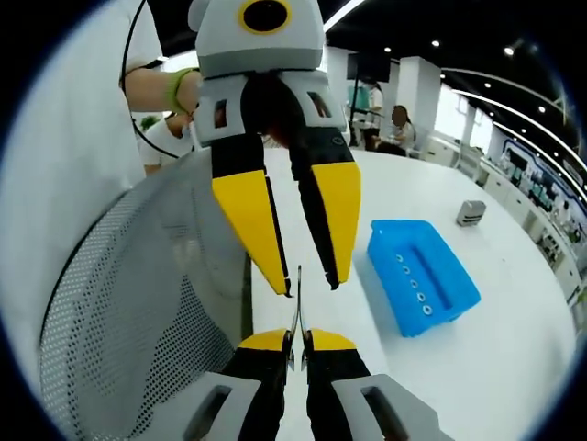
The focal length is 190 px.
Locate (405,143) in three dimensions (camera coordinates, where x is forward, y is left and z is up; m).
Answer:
(1.849, -1.308, 1.094)

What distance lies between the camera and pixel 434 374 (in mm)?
137

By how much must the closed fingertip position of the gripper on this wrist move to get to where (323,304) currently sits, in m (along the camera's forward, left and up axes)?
(0.093, -0.028, -0.020)

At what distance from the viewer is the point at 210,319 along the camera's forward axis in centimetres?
17.6

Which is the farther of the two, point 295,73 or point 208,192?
point 208,192

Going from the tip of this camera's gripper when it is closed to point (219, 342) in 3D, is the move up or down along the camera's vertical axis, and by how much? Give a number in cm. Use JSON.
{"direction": "down", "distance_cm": 5.1}

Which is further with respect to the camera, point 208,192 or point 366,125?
point 366,125

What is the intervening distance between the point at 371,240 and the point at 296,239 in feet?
0.38

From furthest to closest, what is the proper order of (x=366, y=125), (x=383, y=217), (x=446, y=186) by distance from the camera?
(x=366, y=125)
(x=446, y=186)
(x=383, y=217)

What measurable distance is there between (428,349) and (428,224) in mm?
196

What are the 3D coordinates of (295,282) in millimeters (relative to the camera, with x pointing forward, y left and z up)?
(241, 0, -59)

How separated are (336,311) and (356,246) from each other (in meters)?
0.12

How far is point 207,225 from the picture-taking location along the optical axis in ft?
0.72

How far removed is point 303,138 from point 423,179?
694 mm

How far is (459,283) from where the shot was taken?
19.1 cm

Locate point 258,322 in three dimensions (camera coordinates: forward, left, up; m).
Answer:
(0.195, 0.042, -0.096)

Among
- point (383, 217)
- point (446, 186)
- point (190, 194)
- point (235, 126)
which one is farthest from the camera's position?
point (446, 186)

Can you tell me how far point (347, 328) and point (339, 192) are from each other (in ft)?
0.58

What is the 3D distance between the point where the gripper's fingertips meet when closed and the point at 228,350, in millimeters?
114

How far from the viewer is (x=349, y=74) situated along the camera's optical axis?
1428 mm

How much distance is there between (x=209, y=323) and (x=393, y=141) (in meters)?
2.43

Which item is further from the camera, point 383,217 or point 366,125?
point 366,125

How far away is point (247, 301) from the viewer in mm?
244

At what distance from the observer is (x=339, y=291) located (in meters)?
0.23

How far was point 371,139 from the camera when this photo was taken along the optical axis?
2.10m

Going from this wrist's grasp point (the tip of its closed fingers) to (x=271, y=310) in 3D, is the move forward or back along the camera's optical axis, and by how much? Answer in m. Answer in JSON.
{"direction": "forward", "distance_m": 0.084}

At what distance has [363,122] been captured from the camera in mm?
1839
